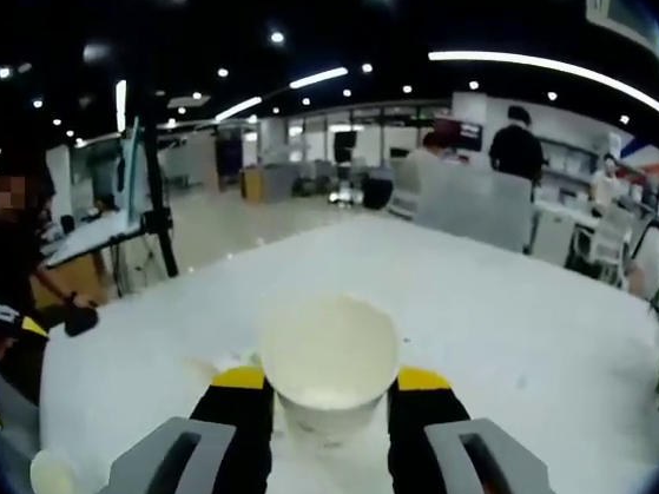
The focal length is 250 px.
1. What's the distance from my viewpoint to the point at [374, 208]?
The point at [374, 208] sits about 432.3 cm away.
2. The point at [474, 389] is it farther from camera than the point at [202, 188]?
No
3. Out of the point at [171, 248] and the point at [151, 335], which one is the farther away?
The point at [171, 248] is the farther one.
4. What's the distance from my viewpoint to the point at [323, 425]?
Looks like 8.6 cm.
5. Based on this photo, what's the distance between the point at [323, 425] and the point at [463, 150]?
Estimated: 295.0 cm.
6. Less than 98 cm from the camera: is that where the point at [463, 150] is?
No
